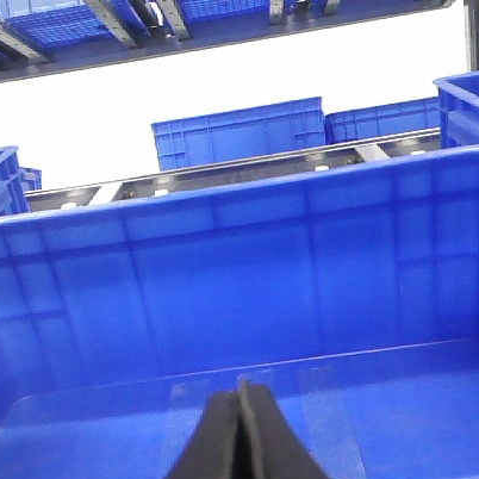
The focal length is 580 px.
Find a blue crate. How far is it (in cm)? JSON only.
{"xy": [288, 125], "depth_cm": 132.7}
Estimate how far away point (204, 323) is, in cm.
46.4
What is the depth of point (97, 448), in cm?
42.4
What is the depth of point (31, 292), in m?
0.456
